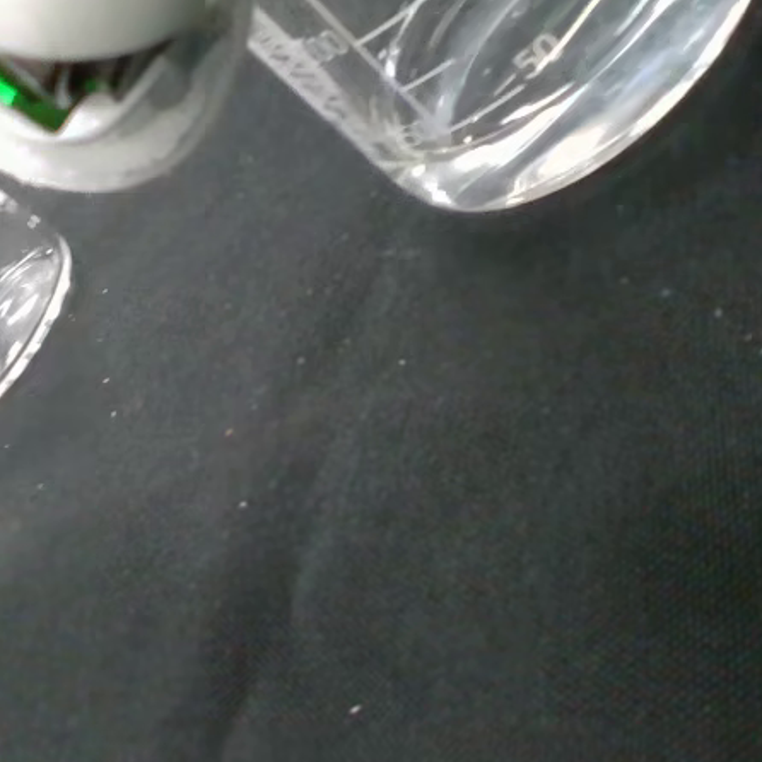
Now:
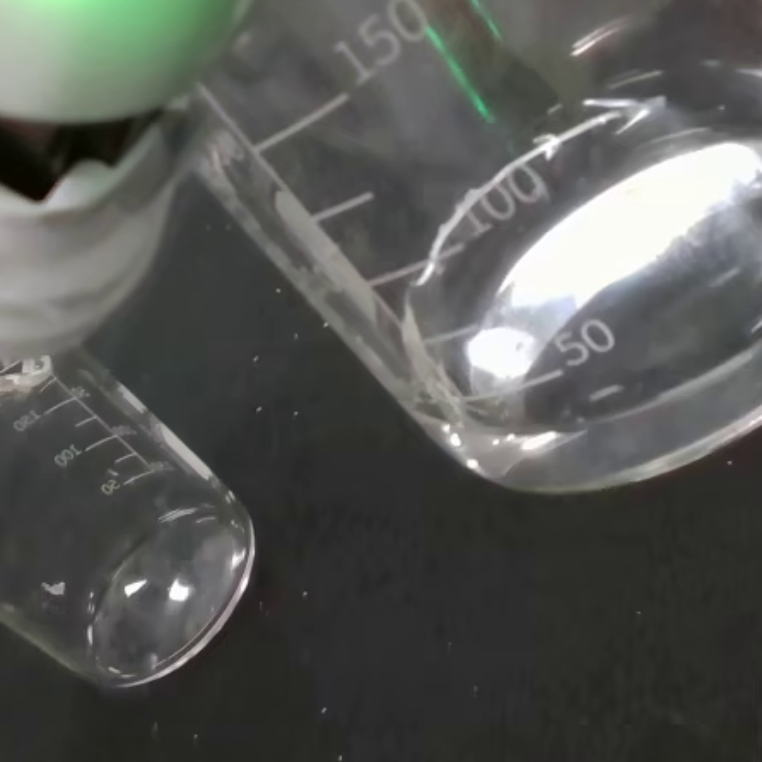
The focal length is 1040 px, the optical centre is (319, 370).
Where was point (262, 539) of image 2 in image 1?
[79, 262]
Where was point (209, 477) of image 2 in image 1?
[5, 203]
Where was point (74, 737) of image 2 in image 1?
out of view
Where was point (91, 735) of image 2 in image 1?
out of view
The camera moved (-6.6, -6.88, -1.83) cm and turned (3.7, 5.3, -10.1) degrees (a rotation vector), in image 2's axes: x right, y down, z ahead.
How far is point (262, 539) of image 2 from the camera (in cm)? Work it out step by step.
In image 1: (79, 262)
Lens distortion: small
With the camera's turn undone = (79, 262) rotated by (-3.7, -5.3, 10.1) degrees = (-5, 278)
Shift in x = -5 - 262 = -267 px
Pixels from centre = -5 - 319 = -324 px
Depth = (focal length · move right - pixels from centre · move ahead) / shift = (1040 · (-6.6) - (-324) · (-1.83)) / (-267) = (-6864 - 592.92) / (-267) = -7456.92 / (-267) = 27.9 cm
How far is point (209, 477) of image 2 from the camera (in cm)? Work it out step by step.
In image 1: (5, 203)
Lens distortion: small
With the camera's turn undone = (5, 203) rotated by (-3.7, -5.3, 10.1) degrees = (-70, 205)
Shift in x = -70 - 209 = -279 px
Pixels from centre = -70 - 319 = -389 px
Depth = (focal length · move right - pixels from centre · move ahead) / shift = (1040 · (-6.6) - (-389) · (-1.83)) / (-279) = (-6864 - 711.87) / (-279) = -7575.87 / (-279) = 27.2 cm
